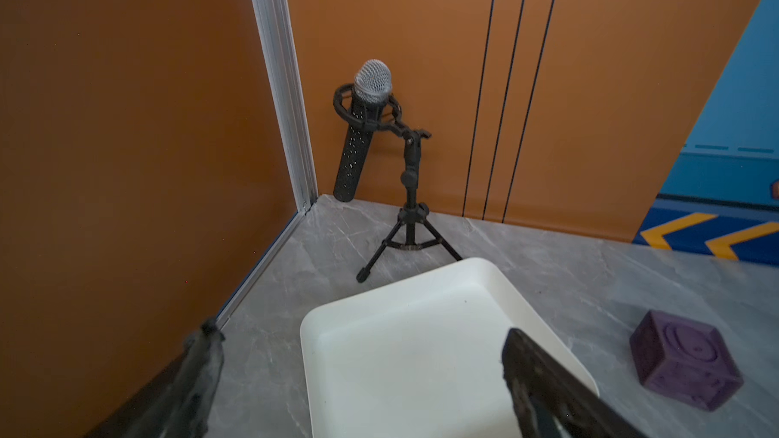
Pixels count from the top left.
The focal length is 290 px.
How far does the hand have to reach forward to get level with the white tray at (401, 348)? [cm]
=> 16.8 cm
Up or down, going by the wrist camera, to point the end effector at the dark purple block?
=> Down
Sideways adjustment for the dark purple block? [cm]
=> Right by 31.4 cm
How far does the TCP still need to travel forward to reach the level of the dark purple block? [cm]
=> 11.4 cm
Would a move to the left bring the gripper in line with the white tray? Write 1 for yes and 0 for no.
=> 0
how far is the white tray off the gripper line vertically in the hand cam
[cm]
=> Down by 24.2 cm
